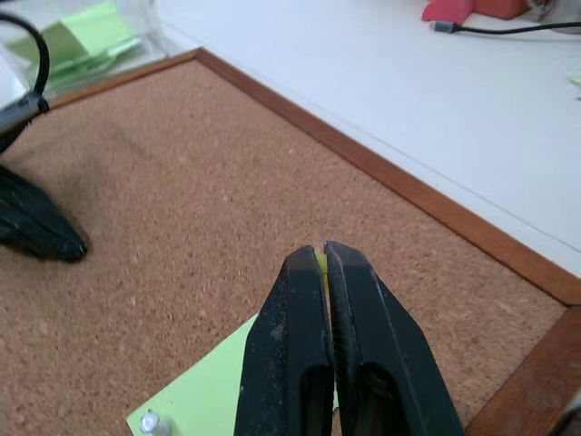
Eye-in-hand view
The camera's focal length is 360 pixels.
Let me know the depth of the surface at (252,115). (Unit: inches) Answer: 10.9 inches
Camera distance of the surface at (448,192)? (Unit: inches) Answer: 8.6 inches
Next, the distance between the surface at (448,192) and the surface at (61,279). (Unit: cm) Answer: 22.4 centimeters
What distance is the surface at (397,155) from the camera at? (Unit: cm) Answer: 25.0 centimeters
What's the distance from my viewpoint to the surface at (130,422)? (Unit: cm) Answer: 13.4 centimeters
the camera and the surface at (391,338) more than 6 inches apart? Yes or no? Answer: no
